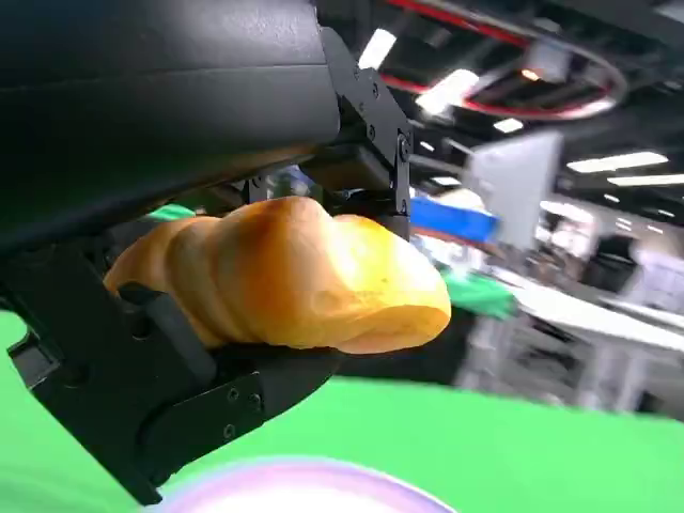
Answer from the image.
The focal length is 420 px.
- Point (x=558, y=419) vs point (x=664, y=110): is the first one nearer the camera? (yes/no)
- yes
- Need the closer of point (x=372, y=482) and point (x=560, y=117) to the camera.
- point (x=372, y=482)
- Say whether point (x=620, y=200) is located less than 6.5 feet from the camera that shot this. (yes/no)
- no
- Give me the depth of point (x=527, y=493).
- 1.1 feet
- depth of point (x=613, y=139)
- 14.0 feet
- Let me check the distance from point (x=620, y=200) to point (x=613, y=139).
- 2.3 feet
